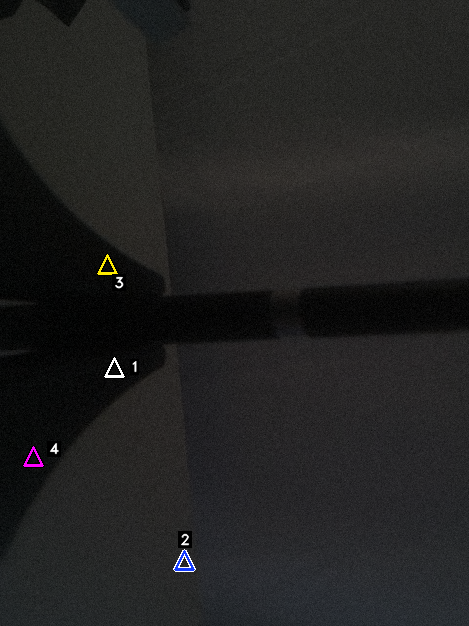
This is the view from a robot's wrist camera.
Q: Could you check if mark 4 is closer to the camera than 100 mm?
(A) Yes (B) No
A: A
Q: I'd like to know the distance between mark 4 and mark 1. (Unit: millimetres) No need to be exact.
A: 28 mm
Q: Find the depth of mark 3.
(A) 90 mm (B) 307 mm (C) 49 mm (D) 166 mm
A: A
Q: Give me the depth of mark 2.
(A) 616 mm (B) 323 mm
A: A
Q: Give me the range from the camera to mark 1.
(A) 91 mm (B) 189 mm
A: A
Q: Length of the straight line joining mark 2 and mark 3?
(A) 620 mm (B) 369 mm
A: A
